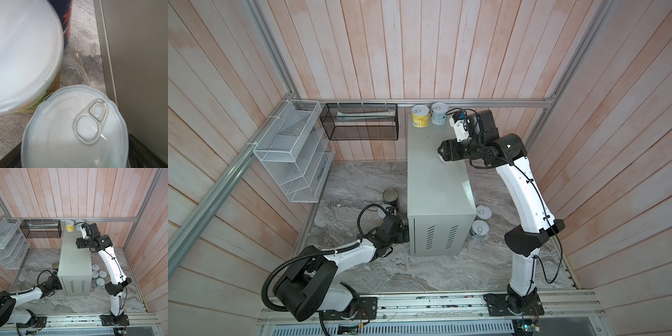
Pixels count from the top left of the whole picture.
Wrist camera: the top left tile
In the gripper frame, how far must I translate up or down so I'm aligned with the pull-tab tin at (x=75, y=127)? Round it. 3 cm up
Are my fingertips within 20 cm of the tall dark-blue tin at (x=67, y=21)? Yes
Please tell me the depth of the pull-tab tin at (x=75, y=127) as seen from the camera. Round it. 7 cm
